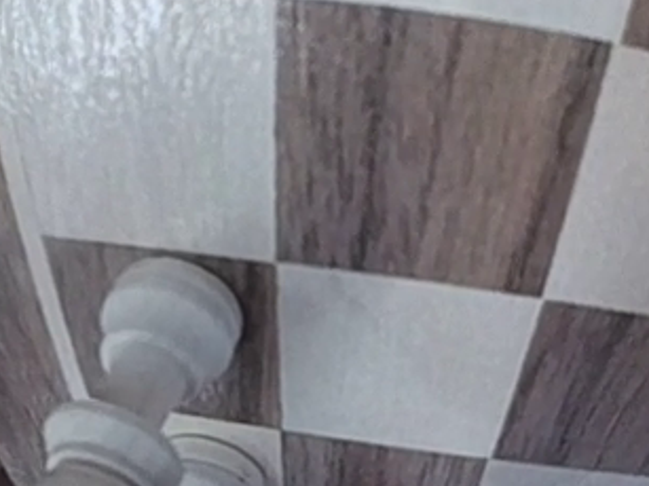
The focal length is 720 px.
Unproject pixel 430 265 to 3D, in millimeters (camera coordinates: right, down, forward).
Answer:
(11, 2, 76)

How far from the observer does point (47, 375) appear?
10.0cm

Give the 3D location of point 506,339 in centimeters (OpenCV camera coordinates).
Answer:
(2.1, 1.1, 8.1)

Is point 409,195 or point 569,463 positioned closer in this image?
point 409,195

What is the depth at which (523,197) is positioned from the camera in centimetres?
6.9

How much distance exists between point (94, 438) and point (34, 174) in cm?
3.2

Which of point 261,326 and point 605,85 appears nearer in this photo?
point 605,85

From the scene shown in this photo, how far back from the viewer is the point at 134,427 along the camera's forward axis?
64 millimetres

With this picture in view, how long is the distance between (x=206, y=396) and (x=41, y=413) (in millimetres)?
32

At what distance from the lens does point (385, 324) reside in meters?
0.083

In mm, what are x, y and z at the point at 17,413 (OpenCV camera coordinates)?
(-51, 26, 108)

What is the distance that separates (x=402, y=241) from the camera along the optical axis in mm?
75

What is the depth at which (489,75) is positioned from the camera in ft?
0.204

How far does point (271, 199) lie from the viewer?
7.5 centimetres

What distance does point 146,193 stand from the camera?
77 millimetres

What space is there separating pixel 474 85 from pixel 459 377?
0.038m

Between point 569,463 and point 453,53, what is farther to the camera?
point 569,463

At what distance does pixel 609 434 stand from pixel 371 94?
0.056 m

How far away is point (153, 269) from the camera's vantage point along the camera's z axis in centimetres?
8.1
